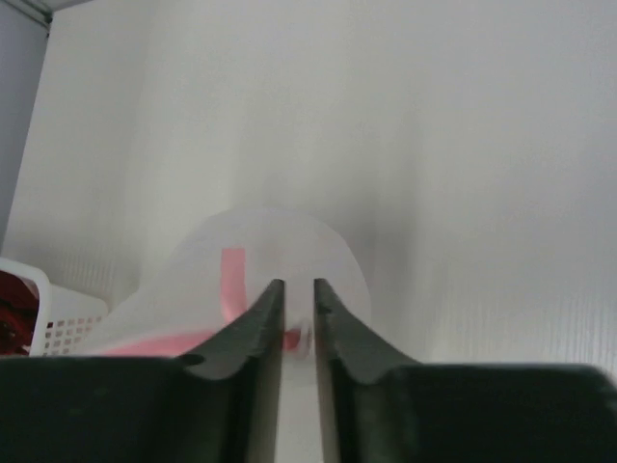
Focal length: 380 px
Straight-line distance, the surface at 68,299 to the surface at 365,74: 39.2 cm.
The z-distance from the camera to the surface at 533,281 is 28.1 cm.
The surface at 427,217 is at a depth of 32.2 cm.
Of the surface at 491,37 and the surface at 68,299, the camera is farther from the surface at 68,299.
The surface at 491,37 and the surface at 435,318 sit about 24.6 cm from each other.
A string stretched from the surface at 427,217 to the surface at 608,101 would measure 15.5 cm.
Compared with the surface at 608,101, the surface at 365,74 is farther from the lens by 9.1 cm.
